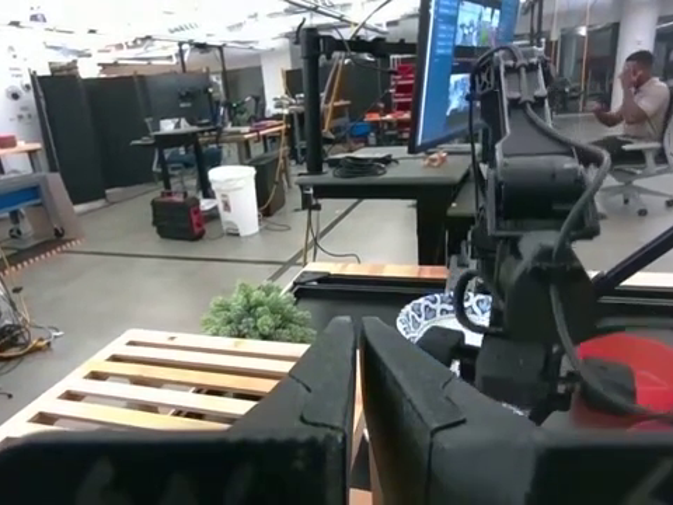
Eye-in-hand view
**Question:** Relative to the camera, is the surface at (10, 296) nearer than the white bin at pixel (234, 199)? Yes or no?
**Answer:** Yes

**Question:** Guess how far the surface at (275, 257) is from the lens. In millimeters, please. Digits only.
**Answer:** 3706

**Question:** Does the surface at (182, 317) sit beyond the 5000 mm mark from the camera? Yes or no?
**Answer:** No

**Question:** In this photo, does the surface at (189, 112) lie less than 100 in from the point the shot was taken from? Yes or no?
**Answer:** No

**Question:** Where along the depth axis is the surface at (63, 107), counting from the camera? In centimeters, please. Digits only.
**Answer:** 480.3

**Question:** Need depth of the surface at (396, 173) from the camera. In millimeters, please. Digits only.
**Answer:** 1320

